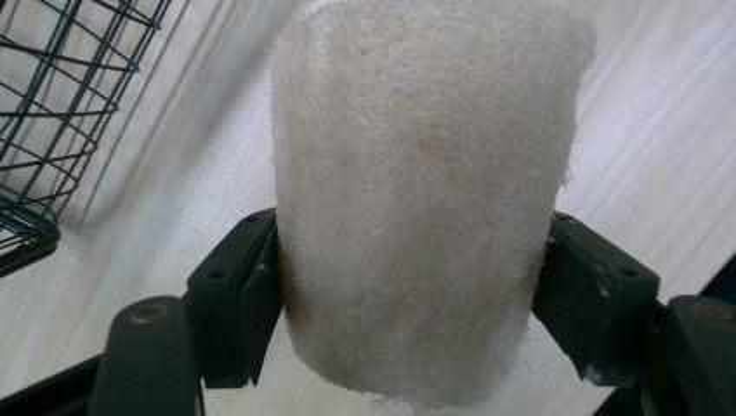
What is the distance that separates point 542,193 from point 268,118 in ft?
0.276

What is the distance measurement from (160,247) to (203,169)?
0.102ft

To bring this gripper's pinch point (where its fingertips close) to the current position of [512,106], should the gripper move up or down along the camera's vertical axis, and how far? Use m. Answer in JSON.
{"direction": "up", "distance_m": 0.023}

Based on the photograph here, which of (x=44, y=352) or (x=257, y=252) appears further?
(x=44, y=352)

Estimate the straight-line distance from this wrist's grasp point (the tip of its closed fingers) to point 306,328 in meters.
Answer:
0.045

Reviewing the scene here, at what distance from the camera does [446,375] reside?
7.5 cm

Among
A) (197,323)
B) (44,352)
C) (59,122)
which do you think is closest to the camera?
(197,323)

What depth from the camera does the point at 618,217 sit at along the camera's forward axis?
136mm

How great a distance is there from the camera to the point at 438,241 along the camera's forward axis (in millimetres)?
65

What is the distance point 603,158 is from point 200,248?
141 mm

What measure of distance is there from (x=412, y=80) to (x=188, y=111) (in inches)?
3.39

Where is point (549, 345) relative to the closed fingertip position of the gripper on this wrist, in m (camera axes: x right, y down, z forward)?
(0.062, 0.047, 0.034)

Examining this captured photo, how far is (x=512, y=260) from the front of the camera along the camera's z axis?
0.227 ft

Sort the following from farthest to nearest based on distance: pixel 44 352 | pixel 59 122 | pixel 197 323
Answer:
pixel 44 352 → pixel 59 122 → pixel 197 323

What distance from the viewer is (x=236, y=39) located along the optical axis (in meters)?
0.111

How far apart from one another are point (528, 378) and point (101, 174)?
172mm

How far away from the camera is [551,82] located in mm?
59

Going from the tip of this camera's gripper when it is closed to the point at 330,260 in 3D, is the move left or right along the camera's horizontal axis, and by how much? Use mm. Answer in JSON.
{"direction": "left", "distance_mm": 16}

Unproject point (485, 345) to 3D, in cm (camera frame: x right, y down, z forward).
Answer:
(2.3, 2.7, 7.5)

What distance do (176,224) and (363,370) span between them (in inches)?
3.29

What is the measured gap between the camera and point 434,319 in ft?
0.230

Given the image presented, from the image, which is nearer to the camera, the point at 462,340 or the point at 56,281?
the point at 462,340

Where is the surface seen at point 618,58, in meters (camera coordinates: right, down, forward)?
(0.081, -0.049, 0.121)

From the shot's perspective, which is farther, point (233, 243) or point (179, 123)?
point (179, 123)

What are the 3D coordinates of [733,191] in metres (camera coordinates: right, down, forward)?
(0.132, -0.006, 0.136)

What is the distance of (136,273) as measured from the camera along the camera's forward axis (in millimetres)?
127

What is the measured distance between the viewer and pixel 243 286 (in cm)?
6.9
